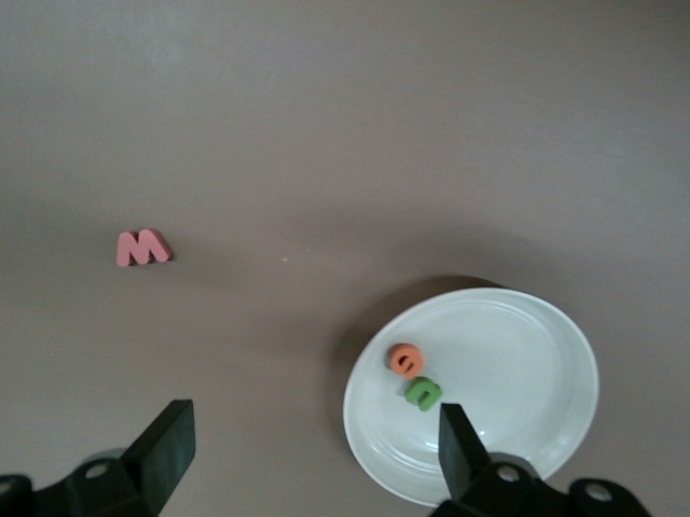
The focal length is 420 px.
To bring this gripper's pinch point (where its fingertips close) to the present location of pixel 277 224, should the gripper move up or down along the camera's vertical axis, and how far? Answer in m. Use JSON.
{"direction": "up", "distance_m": 0.085}

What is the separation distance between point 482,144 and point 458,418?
0.699ft

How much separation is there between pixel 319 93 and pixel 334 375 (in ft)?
0.693

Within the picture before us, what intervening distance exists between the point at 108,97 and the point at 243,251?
0.434 feet

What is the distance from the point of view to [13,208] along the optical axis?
0.937 feet

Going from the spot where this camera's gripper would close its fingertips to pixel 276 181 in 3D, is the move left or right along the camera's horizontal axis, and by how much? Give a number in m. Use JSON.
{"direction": "left", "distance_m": 0.039}

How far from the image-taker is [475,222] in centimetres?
30.5

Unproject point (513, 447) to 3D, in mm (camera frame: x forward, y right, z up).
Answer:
(353, 142, -160)

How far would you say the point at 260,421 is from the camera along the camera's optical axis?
0.342 metres

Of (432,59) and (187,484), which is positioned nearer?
(432,59)

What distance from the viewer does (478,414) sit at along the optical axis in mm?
347

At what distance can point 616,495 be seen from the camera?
9.3 centimetres

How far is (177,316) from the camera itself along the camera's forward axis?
1.028 ft

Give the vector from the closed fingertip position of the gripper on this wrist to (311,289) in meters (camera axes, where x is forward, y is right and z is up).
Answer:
(0.149, -0.017, 0.038)

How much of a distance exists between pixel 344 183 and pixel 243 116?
81mm

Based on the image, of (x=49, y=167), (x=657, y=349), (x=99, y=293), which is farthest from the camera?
(x=657, y=349)

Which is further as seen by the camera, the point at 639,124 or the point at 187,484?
the point at 187,484

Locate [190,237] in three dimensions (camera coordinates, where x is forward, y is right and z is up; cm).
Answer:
(29.7, -11.2, 1.6)

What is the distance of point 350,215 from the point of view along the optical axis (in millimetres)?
299

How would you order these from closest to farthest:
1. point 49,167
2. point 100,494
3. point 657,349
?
point 100,494 < point 49,167 < point 657,349

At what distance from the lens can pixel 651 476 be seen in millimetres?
379

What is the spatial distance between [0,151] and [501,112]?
1.110 feet

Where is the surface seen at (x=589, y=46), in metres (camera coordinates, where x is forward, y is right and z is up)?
(0.276, 0.161, 0.143)

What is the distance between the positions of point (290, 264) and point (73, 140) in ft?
0.546

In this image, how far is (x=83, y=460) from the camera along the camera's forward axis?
1.132 feet

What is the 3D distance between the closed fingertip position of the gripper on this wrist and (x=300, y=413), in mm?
192
